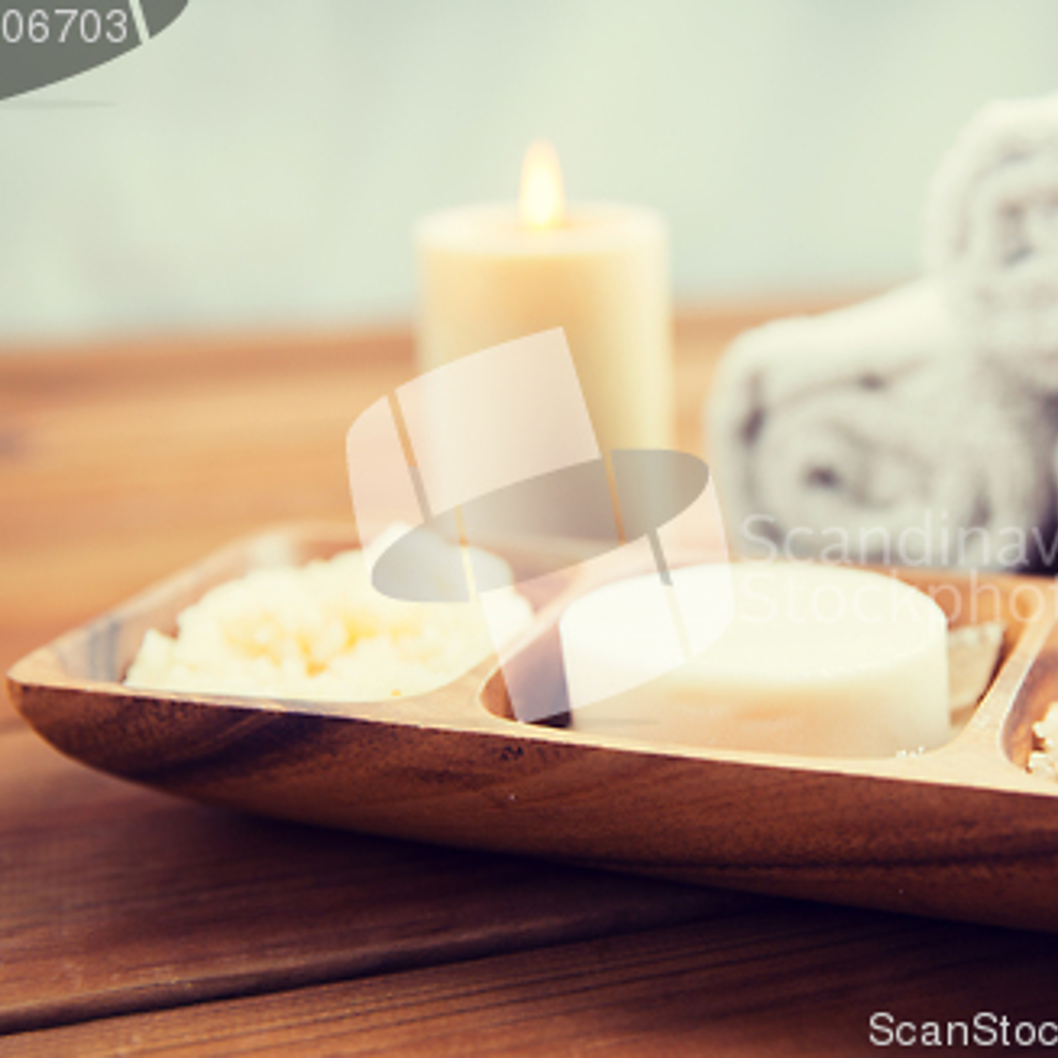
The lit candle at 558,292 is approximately 70 mm in width.
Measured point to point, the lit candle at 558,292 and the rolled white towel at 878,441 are 95 mm apart.
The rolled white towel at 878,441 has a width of 94 mm.
